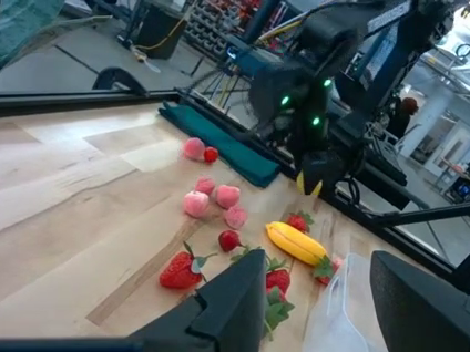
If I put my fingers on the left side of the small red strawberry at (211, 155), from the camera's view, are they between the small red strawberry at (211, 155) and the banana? no
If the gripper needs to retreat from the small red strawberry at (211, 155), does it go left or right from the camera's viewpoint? right
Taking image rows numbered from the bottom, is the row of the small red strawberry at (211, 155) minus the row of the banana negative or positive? positive
